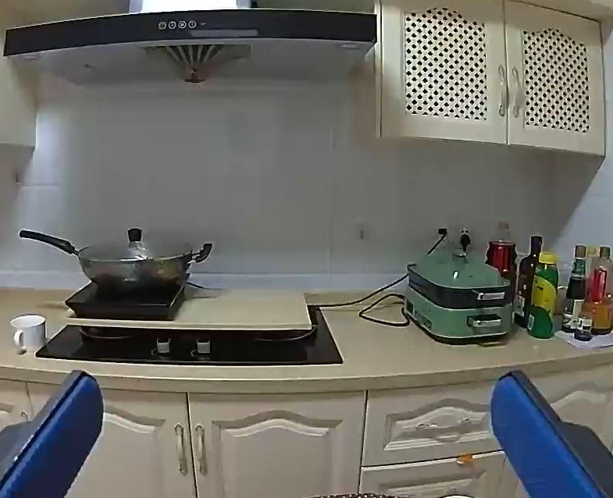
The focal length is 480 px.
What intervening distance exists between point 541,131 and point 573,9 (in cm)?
40.4

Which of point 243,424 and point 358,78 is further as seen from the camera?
point 358,78

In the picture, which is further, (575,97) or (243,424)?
(575,97)

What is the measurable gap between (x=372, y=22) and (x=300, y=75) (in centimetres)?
49.3

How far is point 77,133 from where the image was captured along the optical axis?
55.85 inches

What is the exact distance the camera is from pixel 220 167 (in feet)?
4.87

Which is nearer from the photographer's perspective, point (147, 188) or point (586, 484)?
point (586, 484)

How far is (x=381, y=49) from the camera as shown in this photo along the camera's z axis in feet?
3.78

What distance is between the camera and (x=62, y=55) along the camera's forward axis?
98.4 cm

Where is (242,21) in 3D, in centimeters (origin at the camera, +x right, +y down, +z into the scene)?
(-13.6, -48.8, 94.6)

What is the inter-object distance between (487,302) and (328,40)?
0.73 metres

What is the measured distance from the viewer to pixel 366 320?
54.90 inches

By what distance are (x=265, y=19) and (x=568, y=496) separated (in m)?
1.03

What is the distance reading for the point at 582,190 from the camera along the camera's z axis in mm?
1397

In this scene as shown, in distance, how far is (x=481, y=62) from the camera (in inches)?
46.54

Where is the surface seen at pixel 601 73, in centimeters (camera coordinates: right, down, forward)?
(91.7, -53.4, 121.5)

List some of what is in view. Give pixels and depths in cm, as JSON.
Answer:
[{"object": "kitchen counter", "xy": [375, 345], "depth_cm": 120.0}, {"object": "lidded wok", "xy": [133, 265], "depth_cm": 113.9}, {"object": "green cooker", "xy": [461, 303], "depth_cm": 116.5}, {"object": "stove", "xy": [190, 343], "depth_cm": 115.1}, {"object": "white mug", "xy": [28, 332], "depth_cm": 103.0}]

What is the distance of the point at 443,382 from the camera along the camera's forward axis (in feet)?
3.42
